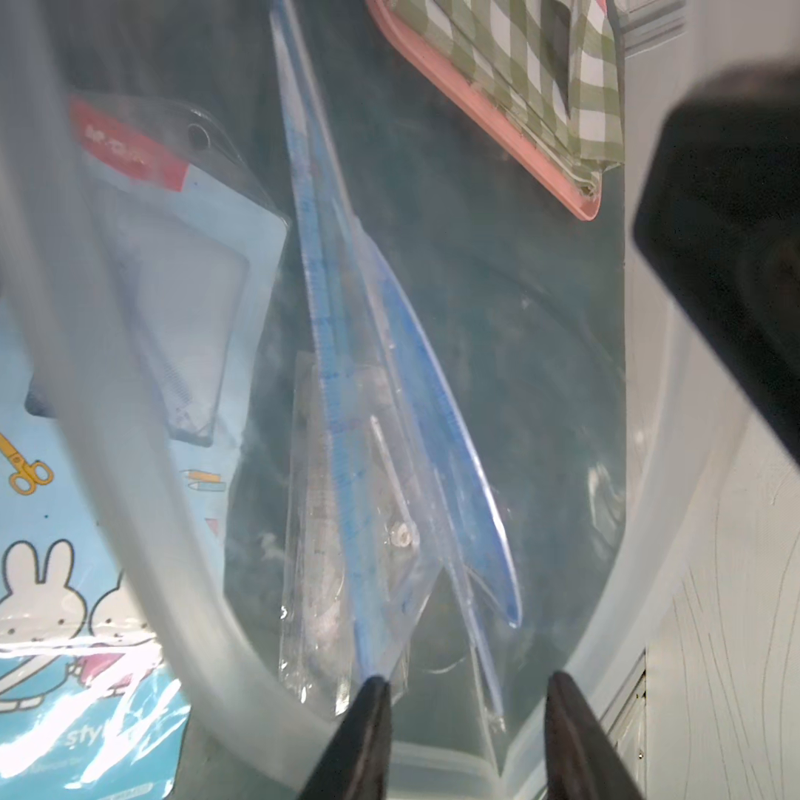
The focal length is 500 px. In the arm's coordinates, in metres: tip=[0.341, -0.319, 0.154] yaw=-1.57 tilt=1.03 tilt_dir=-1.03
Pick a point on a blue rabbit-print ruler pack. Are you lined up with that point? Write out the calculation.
Blue rabbit-print ruler pack: pixel (21, 744)
Going straight down, the gripper lands at: (149, 581)
Offset right in the picture ≈ -0.034 m
Offset up in the picture ≈ -0.038 m
Picture right, in the arm's axes = (cos(yaw), sin(yaw)) = (cos(-1.57), sin(-1.57)) = (0.001, -1.000)
Picture up, in the arm's axes = (-sin(yaw), cos(yaw)) = (1.000, 0.001)
Move = offset right × picture right + offset up × picture up = -0.034 × (0.001, -1.000) + (-0.038) × (1.000, 0.001) = (-0.038, 0.034) m
Goal = tip + move = (0.341, -0.319) + (-0.038, 0.034) = (0.303, -0.285) m
Length of the move = √((-0.038)² + 0.034²) = 0.051 m
Lined up (within 0.02 m)? 0.051 ≥ 0.02, so no
